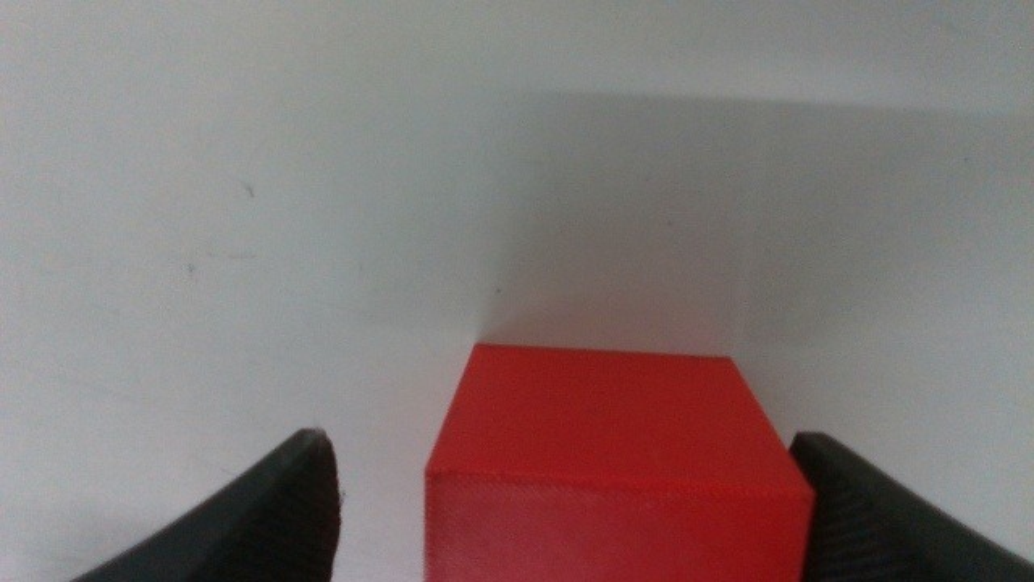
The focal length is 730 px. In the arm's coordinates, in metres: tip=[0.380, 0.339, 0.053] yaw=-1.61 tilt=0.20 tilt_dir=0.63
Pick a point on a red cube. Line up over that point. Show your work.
Red cube: at (614, 461)
Where the gripper would land: (558, 485)
Offset right in the picture ~ 0.009 m
Offset up in the picture ~ 0.011 m
Picture right, in the arm's axes = (cos(yaw), sin(yaw)) = (cos(-1.61), sin(-1.61)) = (-0.039, -0.999)
Picture up, in the arm's axes = (-sin(yaw), cos(yaw)) = (0.999, -0.039)
Move = offset right * picture right + offset up * picture up = 0.009 * (-0.039, -0.999) + 0.011 * (0.999, -0.039) = (0.011, -0.009) m
Target = tip + move = (0.380, 0.339) + (0.011, -0.009) = (0.391, 0.330) m
Length of the move = sqrt(0.011**2 + (-0.009)**2) = 0.014 m
Lined up before moving (within 0.02 m)? 0.014 < 0.02, so yes
